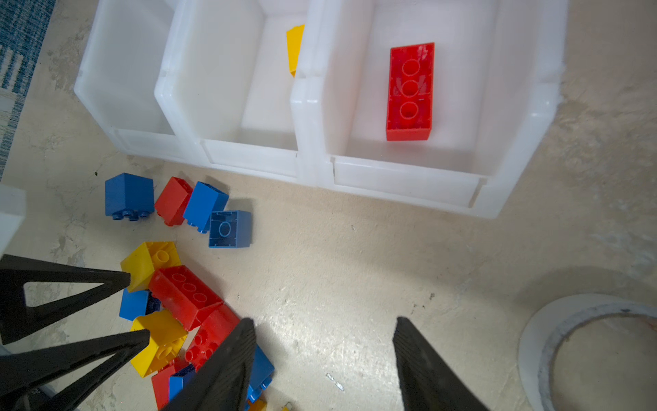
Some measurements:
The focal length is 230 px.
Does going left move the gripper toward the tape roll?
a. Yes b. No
b
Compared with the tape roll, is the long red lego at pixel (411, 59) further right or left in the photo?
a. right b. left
b
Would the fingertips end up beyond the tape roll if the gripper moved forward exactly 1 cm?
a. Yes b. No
b
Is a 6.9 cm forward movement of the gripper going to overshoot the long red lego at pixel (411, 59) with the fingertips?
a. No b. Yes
a
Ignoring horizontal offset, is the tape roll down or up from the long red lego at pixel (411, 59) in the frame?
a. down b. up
a
